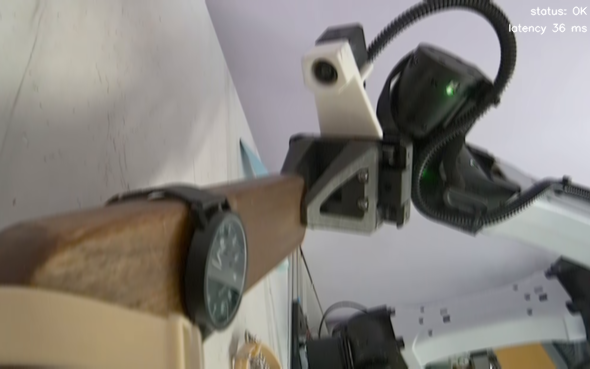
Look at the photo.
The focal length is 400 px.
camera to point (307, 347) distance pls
Approx. 24.9 inches.

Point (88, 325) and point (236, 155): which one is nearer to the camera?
Point (88, 325).

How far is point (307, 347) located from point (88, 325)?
Approx. 23.6 inches.

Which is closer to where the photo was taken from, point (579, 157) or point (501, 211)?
Point (501, 211).

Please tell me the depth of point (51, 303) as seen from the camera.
Approx. 2.6 inches.

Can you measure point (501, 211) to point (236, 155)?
Approx. 12.4 inches.

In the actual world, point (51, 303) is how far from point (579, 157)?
Approx. 37.4 inches.

